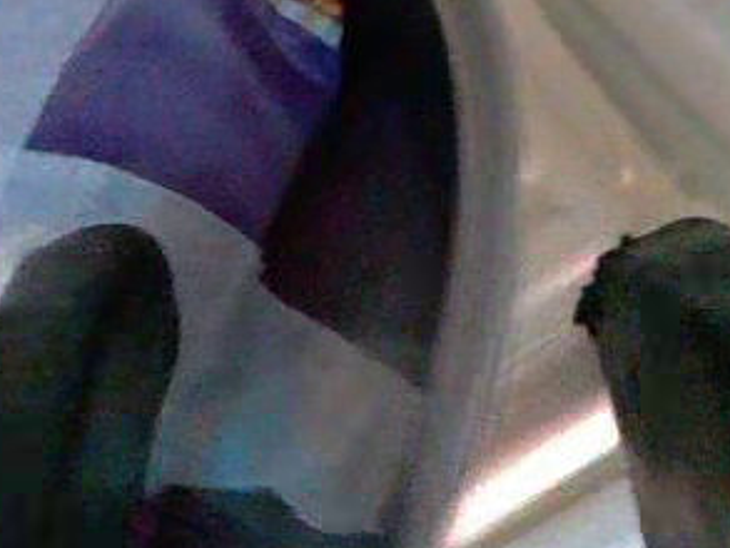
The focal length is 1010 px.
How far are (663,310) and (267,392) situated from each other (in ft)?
0.150

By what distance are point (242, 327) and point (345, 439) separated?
0.76 inches

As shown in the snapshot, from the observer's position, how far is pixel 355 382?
10.7cm

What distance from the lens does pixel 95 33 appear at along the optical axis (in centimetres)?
11.9

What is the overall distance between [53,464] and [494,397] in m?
0.046

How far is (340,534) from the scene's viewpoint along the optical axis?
0.331 feet

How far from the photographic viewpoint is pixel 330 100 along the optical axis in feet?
0.415

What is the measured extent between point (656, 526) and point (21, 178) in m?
0.076

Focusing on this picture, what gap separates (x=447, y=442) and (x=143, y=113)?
5.1cm

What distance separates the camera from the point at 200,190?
11.4cm

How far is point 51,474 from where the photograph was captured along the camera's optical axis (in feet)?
0.209

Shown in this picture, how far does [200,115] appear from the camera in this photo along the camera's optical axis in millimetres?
115

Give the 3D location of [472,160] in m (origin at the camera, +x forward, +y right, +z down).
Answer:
(0.113, 0.012, -0.013)

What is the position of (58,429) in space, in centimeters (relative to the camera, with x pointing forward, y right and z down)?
(6.7, -2.1, 1.0)

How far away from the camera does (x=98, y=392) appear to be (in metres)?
0.074

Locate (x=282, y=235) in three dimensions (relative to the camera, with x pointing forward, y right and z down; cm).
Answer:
(11.8, -1.0, -0.5)

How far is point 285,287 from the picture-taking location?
11.6 centimetres
